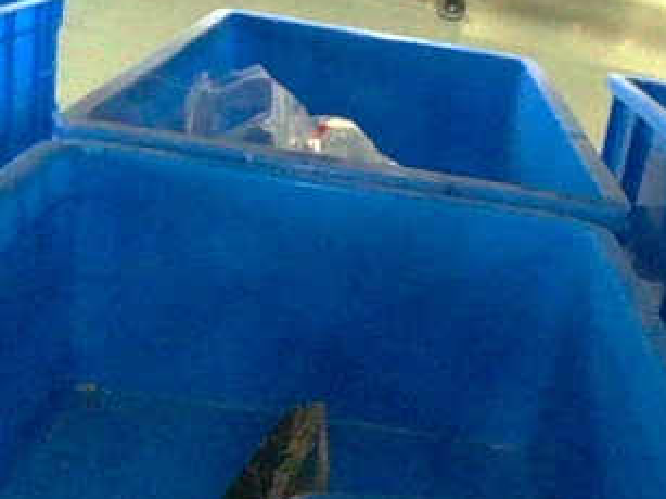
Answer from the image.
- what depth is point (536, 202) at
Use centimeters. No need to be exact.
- 51 centimeters
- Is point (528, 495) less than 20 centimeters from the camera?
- no
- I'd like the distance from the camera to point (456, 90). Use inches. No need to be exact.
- 37 inches
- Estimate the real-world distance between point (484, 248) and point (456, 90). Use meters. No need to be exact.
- 0.47 meters
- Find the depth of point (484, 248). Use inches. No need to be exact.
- 20 inches
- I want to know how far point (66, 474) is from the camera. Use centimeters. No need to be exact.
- 49 centimeters
